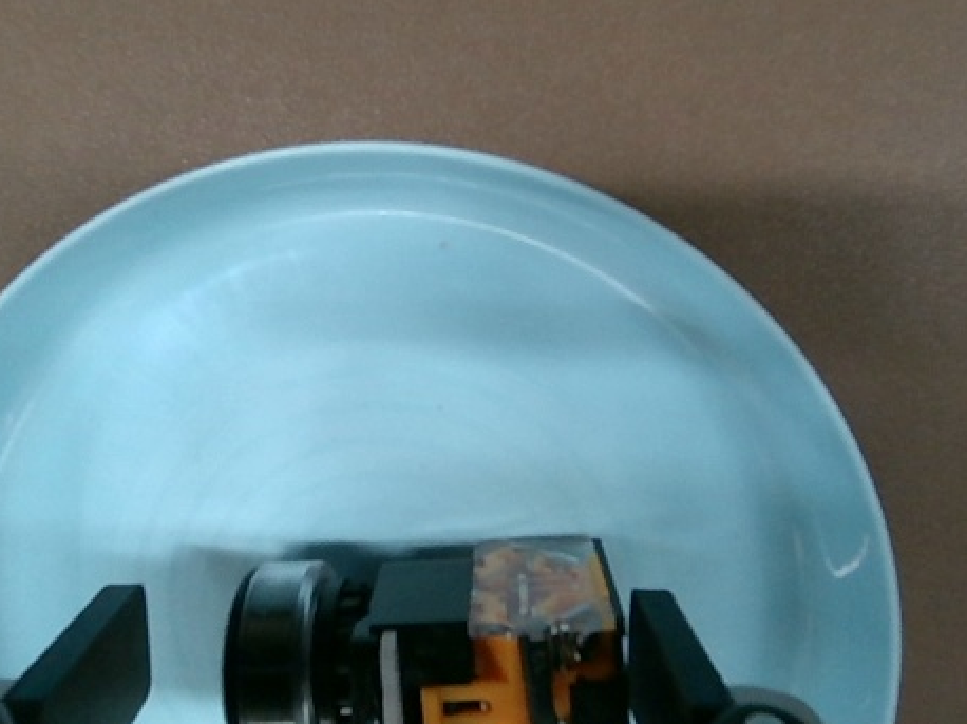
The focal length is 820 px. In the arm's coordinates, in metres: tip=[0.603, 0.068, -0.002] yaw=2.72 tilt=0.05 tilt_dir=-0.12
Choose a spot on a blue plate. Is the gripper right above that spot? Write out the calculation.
Blue plate: pixel (393, 359)
Where the gripper would land: (388, 635)
Error right in the picture ≈ 0.002 m
Error up in the picture ≈ 0.056 m
Picture right, in the arm's axes = (cos(yaw), sin(yaw)) = (cos(2.72), sin(2.72)) = (-0.912, 0.409)
Picture up, in the arm's axes = (-sin(yaw), cos(yaw)) = (-0.409, -0.912)
Move = error right × picture right + error up × picture up = 0.002 × (-0.912, 0.409) + 0.056 × (-0.409, -0.912) = (-0.025, -0.050) m
Goal = tip + move = (0.603, 0.068) + (-0.025, -0.050) = (0.578, 0.018) m
Distance to move = √((-0.025)² + (-0.050)²) = 0.056 m
Lined up (within 0.02 m)? 0.056 ≥ 0.02, so no
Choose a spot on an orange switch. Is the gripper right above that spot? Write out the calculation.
Orange switch: pixel (446, 665)
Where the gripper would land: (388, 635)
Error right in the picture ≈ 0.013 m
Error up in the picture ≈ 0.010 m (measured in the arm's xy plane; from this camera angle, the point appears below the landing spot)
Picture right, in the arm's axes = (cos(yaw), sin(yaw)) = (cos(2.72), sin(2.72)) = (-0.912, 0.409)
Picture up, in the arm's axes = (-sin(yaw), cos(yaw)) = (-0.409, -0.912)
Move = error right × picture right + error up × picture up = 0.013 × (-0.912, 0.409) + 0.010 × (-0.409, -0.912) = (-0.016, -0.004) m
Goal = tip + move = (0.603, 0.068) + (-0.016, -0.004) = (0.587, 0.064) m
Distance to move = √((-0.016)² + (-0.004)²) = 0.016 m
Lined up (within 0.02 m)? 0.016 < 0.02, so yes
